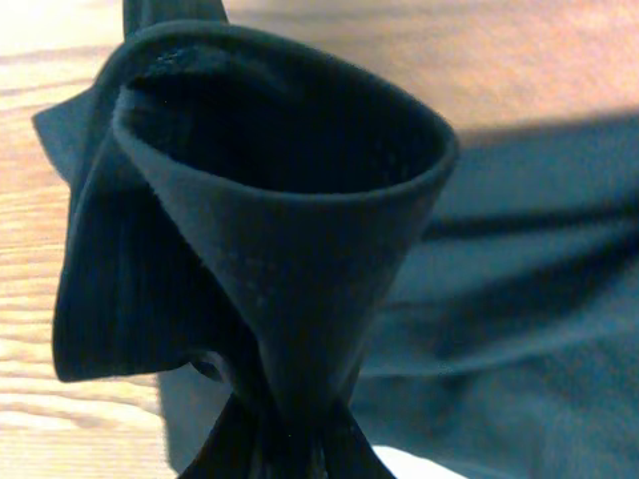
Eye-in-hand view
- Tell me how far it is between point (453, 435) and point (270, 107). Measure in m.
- 0.188 metres.
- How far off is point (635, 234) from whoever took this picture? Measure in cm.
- 21.1 centimetres.
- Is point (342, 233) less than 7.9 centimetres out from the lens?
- Yes.
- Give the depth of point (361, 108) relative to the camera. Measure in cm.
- 9.2 centimetres.
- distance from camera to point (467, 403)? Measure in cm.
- 21.6 centimetres.
